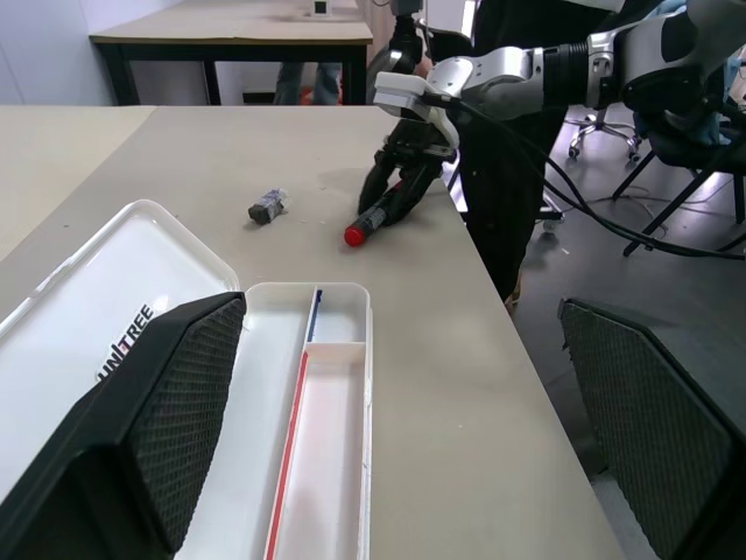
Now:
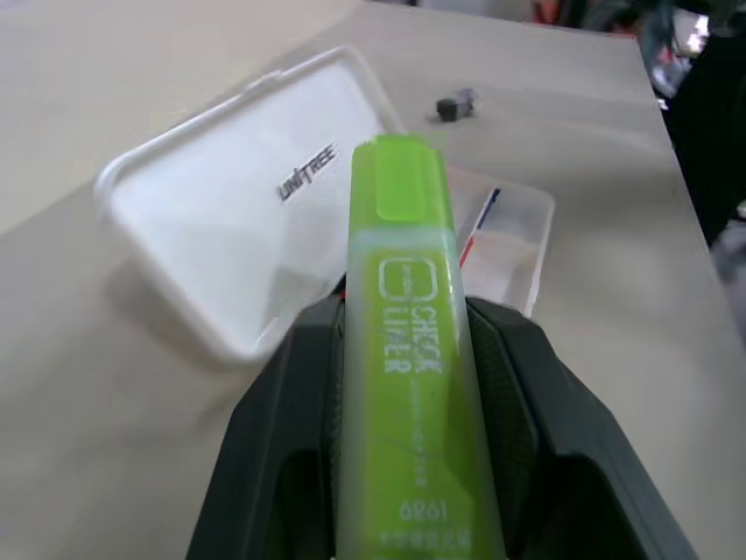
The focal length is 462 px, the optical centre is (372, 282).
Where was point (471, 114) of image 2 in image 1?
[283, 212]
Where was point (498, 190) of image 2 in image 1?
[320, 291]
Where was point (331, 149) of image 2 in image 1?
[147, 308]
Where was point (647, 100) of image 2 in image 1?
hidden
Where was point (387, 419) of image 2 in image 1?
out of view
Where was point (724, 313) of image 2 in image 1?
[521, 349]
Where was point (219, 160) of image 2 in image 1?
[22, 376]
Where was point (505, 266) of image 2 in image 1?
[341, 366]
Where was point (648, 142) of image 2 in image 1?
[437, 204]
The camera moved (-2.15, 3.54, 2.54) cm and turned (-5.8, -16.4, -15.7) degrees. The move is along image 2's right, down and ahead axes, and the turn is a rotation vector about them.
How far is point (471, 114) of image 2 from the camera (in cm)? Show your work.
Same point in image 1: (283, 212)
Lens distortion: small
Corrected for the turn = (283, 212) rotated by (5.8, 16.4, 15.7) degrees = (444, 161)
Disparity in y = 161 - 114 = 47 px
Pixels from centre = 161 - 282 = -121 px
Depth = (focal length * move down - pixels from centre * move ahead) / disparity = (462 * 3.54 - (-121) * 2.54) / 47 = (1635.48 - (-307.34)) / 47 = 1942.82 / 47 = 41.3 cm
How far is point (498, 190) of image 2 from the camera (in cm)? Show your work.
Same point in image 1: (320, 291)
Lens distortion: small
Corrected for the turn = (320, 291) rotated by (5.8, 16.4, 15.7) degrees = (458, 248)
Disparity in y = 248 - 190 = 58 px
Pixels from centre = 248 - 282 = -34 px
Depth = (focal length * move down - pixels from centre * move ahead) / disparity = (462 * 3.54 - (-34) * 2.54) / 58 = (1635.48 - (-86.36)) / 58 = 1721.84 / 58 = 29.7 cm
